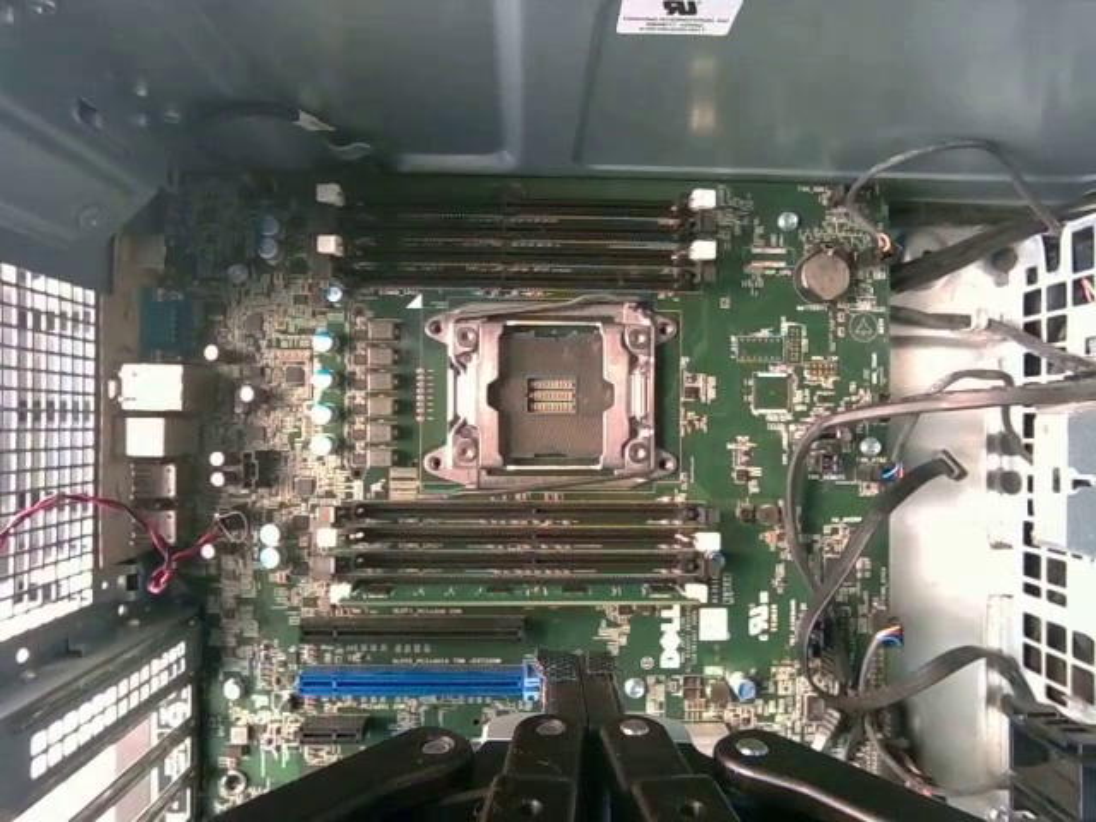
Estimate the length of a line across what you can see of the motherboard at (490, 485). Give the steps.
Physical span ≈ 26.2 cm
Opposite edges: (134, 495), (783, 477)
Apparent span = √((783 - 134)² + (495 - 477)²) = 649 px
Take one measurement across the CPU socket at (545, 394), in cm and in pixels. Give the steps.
Physical span ≈ 8.4 cm
Opposite edges: (449, 394), (653, 394)
Apparent span = 653 - 449 = 204 px
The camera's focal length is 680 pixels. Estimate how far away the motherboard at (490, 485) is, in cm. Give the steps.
Distance = focal length × physical span / apparent span = 680 × 26.2 / 649 = 27.5 cm
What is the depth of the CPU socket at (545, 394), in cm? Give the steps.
Distance = focal length × physical span / apparent span = 680 × 8.4 / 204 = 28.0 cm
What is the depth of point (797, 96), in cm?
21.8
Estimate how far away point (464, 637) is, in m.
0.27
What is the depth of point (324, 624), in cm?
27.1
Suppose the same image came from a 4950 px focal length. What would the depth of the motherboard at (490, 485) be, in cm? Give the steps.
Distance = focal length × physical span / apparent span = 4950 × 26.2 / 649 = 199.8 cm
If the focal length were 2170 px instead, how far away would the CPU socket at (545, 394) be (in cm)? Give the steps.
Distance = focal length × physical span / apparent span = 2170 × 8.4 / 204 = 89.4 cm
